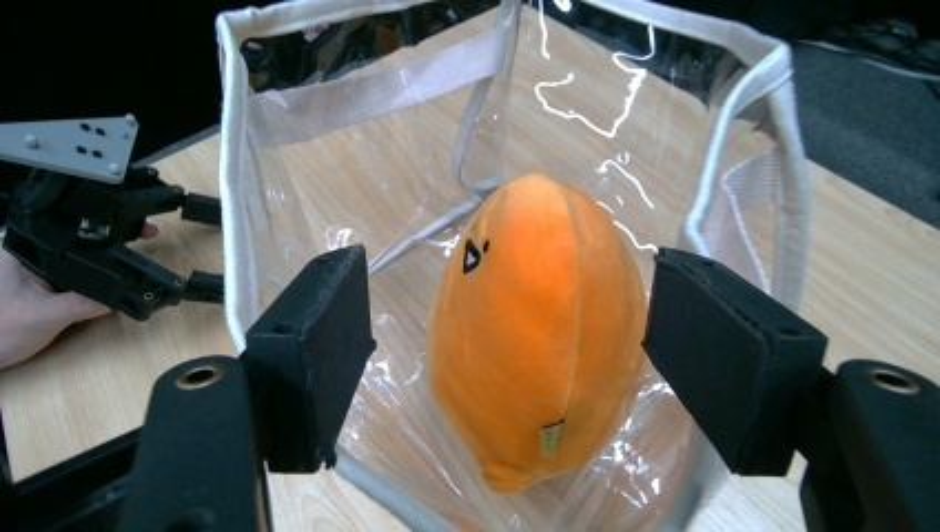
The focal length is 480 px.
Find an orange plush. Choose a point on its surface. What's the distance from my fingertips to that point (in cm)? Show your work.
Where the fingertips would meet: at (507, 293), depth ≈ 11.2 cm
Orange plush: at (537, 324), depth ≈ 18.8 cm
Forward = object depth − fingertip depth = 18.8 − 11.2 = 7.6 cm
Right of the fingertips ≈ 1.8 cm
Down from the fingertips ≈ 1.7 cm
Total distance = √(forward² + right² + down²) = √(7.6² + 1.8² + 1.7²) = 8.0 cm
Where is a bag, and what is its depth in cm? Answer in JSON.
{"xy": [402, 103], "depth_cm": 28.7}
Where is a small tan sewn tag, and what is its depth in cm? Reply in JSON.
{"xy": [550, 435], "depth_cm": 19.8}
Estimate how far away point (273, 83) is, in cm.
20.8
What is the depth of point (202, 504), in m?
0.047
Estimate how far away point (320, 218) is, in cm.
40.0
